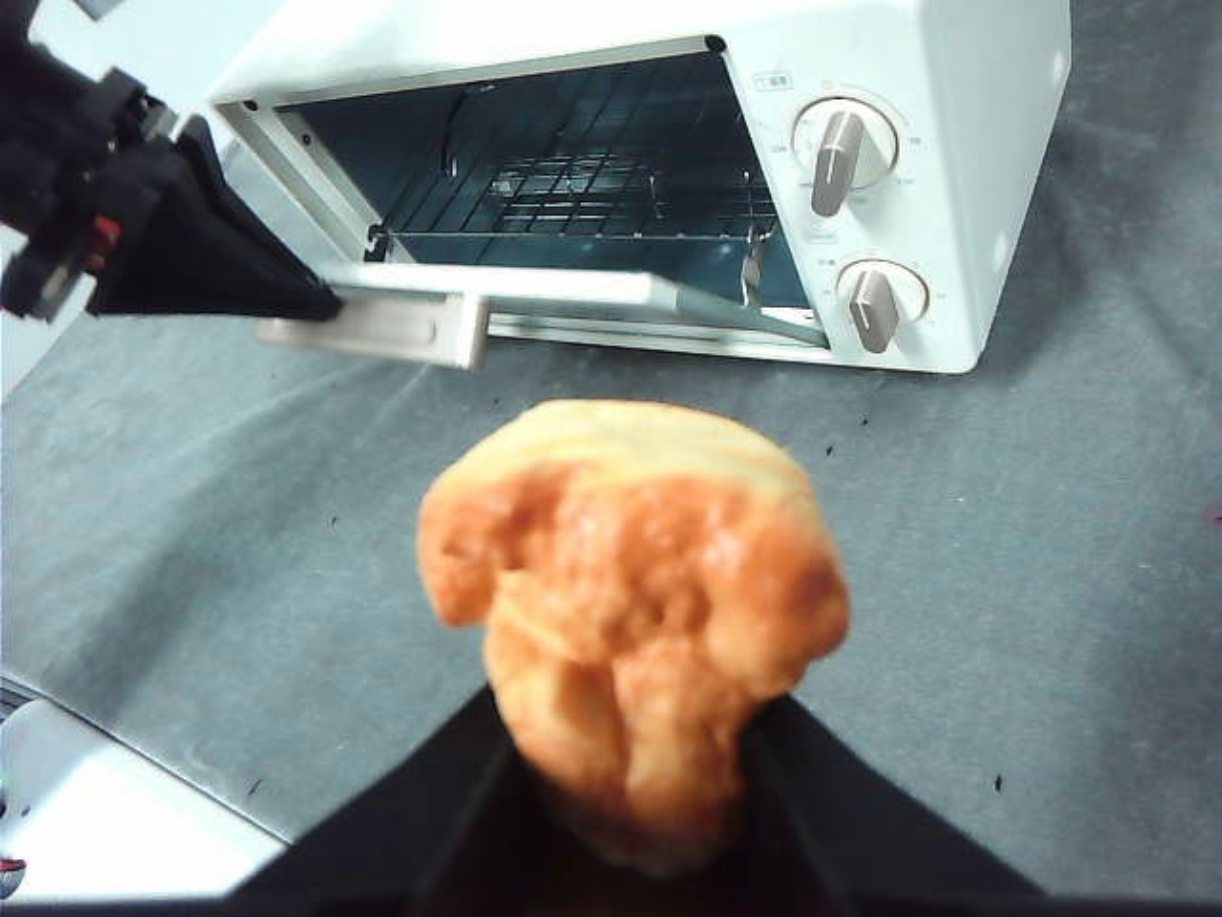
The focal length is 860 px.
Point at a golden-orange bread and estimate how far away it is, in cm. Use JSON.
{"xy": [631, 575], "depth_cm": 8.3}
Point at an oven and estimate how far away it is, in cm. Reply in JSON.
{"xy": [955, 115], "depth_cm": 28.2}
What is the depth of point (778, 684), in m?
0.087
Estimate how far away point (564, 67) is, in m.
0.323
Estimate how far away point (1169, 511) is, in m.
0.335
